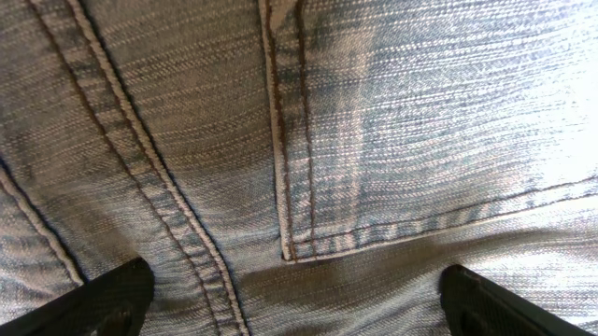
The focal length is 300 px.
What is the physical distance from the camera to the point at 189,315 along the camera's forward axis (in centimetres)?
10.4

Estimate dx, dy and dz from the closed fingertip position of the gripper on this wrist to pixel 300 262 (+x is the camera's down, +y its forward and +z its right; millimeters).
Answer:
(-3, 3, 1)

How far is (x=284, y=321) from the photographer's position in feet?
0.356

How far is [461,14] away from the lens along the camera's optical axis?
0.073 m

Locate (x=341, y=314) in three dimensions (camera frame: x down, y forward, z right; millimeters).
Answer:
(52, 108, 15)

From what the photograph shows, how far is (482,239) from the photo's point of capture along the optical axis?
99 millimetres

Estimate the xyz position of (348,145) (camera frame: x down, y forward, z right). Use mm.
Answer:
(-7, 84, 13)

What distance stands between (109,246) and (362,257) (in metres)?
0.080

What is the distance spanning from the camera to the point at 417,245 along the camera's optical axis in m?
0.098

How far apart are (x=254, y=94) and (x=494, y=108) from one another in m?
0.065

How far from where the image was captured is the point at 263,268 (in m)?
0.099

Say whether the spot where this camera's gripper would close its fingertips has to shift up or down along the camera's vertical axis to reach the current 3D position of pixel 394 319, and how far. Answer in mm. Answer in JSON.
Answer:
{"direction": "down", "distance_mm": 21}

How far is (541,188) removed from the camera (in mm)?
93

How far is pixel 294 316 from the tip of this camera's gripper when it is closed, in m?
0.023

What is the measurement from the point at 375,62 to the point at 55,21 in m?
0.077

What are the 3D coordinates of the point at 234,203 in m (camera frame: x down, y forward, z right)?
(0.010, 0.090, -0.019)

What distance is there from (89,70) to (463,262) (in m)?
0.124

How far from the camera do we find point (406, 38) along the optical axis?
0.075 metres

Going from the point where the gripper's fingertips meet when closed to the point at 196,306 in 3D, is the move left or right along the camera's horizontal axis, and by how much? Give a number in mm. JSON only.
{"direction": "left", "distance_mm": 35}

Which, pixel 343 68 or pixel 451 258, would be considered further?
pixel 451 258

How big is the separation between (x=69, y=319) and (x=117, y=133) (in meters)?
0.044

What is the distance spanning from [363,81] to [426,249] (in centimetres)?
5.9

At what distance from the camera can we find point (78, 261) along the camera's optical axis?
0.095 metres

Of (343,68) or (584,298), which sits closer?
(343,68)

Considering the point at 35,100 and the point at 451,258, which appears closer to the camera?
the point at 35,100
